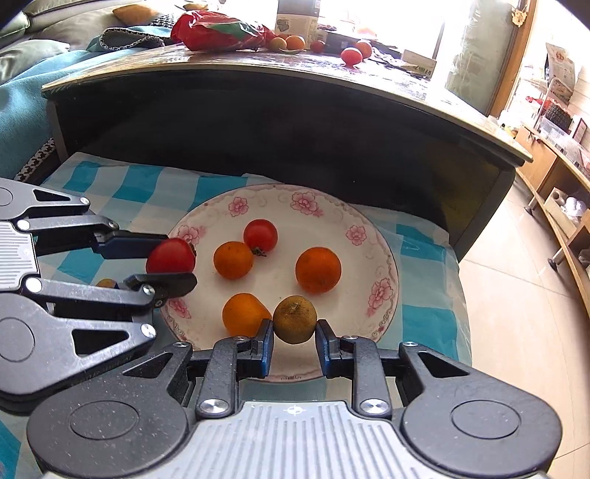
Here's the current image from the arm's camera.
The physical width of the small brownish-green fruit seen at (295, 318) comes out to 2.1 centimetres.
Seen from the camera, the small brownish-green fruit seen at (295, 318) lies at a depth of 12.7 centimetres.
